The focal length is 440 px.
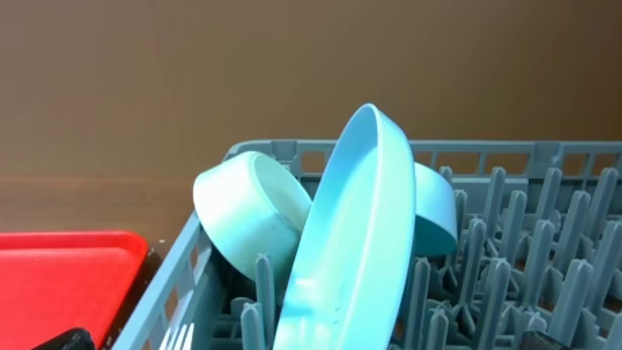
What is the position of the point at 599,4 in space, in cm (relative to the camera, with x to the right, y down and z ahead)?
(34.1, -20.1, 52.4)

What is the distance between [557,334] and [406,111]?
34.0 cm

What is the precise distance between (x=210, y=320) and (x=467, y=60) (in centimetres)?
43.4

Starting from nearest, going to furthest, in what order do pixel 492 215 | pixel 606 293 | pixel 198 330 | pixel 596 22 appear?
1. pixel 198 330
2. pixel 606 293
3. pixel 492 215
4. pixel 596 22

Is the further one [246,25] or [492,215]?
[246,25]

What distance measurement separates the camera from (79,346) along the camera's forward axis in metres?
0.086

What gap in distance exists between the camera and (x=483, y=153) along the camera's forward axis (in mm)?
475

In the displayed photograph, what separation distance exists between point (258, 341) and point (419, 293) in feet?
0.372

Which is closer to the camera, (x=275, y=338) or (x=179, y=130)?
(x=275, y=338)

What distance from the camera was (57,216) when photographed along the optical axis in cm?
53.5

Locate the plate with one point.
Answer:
(344, 273)

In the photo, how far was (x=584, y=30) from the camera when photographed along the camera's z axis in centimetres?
53.6

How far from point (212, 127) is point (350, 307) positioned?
0.491 m

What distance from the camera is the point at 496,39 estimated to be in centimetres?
54.2

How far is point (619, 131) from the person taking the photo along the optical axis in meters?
0.582

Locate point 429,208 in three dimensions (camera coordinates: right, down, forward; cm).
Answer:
(8.6, 2.5, 32.1)

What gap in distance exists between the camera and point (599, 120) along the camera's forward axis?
57.7 cm

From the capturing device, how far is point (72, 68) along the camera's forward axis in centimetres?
57.8
